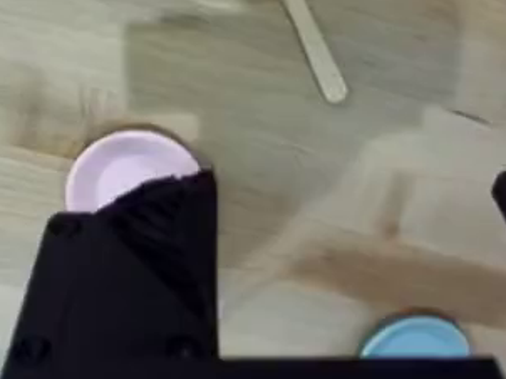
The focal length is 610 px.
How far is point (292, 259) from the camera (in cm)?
38.7
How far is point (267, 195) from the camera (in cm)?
37.0
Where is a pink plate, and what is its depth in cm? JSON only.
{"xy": [133, 156], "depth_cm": 34.7}
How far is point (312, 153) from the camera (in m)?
0.364
